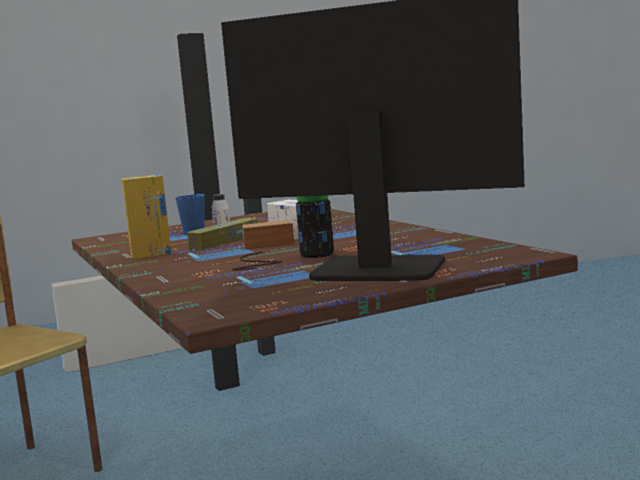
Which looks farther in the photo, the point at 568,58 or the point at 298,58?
the point at 568,58

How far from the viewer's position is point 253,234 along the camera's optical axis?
1704 millimetres

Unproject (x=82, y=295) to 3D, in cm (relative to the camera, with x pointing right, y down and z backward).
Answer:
(-110.4, 25.8, -359.1)

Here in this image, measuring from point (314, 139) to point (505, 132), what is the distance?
33.2 cm

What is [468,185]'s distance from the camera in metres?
1.305

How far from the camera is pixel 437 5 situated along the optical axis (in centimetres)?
126.6

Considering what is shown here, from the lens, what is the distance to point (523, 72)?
476.1cm

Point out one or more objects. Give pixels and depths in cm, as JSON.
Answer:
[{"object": "block", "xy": [268, 234], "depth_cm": 170.9}, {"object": "monitor", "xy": [376, 112], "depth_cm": 130.5}]

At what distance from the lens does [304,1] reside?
4484 millimetres

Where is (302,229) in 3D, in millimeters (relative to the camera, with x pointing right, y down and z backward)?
(-35, -21, -1539)

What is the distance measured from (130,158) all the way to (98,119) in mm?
280

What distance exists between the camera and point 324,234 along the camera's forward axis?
1.535 m

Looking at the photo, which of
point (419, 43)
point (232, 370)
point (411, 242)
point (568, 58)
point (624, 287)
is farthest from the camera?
point (568, 58)

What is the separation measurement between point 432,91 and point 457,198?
141.30 inches

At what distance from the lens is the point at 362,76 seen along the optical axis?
1.328m

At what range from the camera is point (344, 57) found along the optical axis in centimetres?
133.2

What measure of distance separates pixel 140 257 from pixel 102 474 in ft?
3.794

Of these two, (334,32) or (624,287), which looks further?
(624,287)
